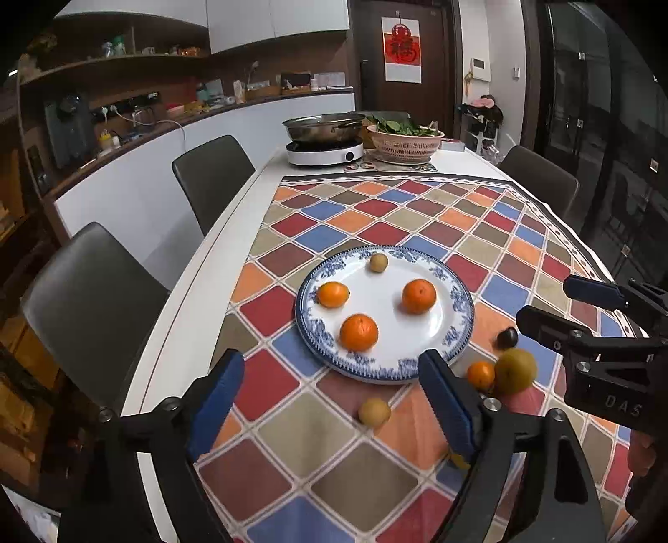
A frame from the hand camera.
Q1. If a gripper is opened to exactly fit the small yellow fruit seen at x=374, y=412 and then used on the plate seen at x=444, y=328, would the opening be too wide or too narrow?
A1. Too narrow.

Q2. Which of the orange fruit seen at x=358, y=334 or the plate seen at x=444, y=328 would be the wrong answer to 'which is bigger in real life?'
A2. The orange fruit.

